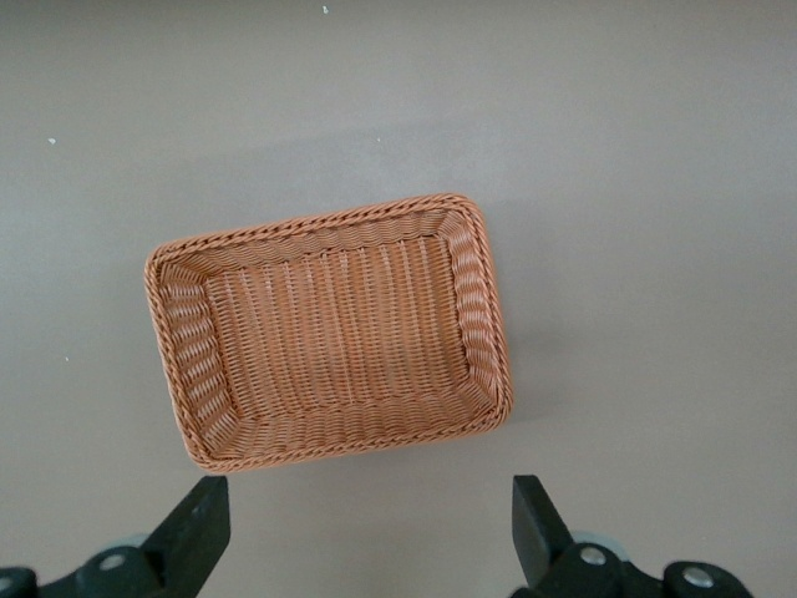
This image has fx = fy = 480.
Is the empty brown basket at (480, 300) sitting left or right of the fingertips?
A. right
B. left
A. right
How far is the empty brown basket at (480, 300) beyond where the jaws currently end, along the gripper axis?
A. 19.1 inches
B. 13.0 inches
B. 13.0 inches
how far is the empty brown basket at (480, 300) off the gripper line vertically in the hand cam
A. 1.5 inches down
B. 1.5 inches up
B. 1.5 inches up
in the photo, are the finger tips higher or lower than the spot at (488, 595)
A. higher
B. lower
A. higher
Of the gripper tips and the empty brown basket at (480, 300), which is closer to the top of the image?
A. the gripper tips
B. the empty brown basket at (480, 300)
B. the empty brown basket at (480, 300)
